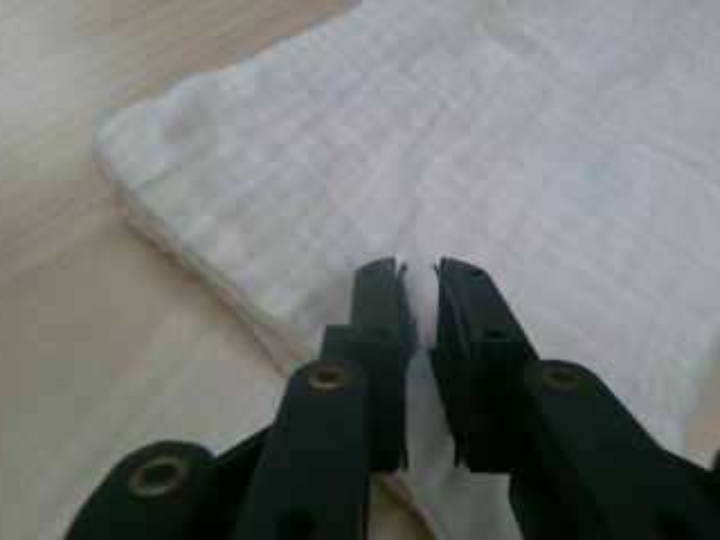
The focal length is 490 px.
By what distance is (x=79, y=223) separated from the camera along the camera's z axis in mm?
119

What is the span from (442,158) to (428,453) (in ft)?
0.253

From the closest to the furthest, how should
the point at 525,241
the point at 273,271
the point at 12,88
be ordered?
the point at 273,271 < the point at 525,241 < the point at 12,88

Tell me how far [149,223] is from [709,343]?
0.126 metres

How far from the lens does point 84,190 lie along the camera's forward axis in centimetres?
12.4

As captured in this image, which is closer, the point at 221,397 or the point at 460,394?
the point at 460,394

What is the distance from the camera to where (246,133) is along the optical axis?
113mm

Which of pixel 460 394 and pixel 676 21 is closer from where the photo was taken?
pixel 460 394

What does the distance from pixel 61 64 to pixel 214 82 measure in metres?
0.059

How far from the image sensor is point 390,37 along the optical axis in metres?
0.161

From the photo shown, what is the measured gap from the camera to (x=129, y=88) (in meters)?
0.144

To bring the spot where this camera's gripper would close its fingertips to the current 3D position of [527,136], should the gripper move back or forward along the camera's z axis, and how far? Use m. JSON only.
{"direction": "forward", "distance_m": 0.032}

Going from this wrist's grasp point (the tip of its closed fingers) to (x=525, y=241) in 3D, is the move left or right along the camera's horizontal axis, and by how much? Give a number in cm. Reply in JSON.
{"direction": "right", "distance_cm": 2.6}

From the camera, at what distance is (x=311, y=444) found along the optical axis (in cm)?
5.7

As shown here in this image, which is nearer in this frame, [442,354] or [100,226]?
[442,354]

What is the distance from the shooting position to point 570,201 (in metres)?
0.128

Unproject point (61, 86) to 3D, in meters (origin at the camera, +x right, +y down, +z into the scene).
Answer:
(-0.085, -0.052, 0.141)

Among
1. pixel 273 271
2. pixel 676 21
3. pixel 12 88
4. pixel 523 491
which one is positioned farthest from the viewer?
pixel 676 21

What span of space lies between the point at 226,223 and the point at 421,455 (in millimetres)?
56

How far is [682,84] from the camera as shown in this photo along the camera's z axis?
178 millimetres

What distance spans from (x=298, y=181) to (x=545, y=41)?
0.419ft

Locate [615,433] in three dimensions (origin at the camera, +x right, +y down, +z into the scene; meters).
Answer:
(0.031, 0.020, 0.057)

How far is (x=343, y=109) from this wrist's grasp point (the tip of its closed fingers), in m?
0.056

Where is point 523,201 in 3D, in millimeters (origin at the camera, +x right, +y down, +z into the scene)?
(42, -17, 123)

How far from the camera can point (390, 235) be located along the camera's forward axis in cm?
10.5

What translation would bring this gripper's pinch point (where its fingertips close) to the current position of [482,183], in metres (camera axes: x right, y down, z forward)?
(0.019, -0.030, 0.012)

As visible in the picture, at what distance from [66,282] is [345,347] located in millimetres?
73
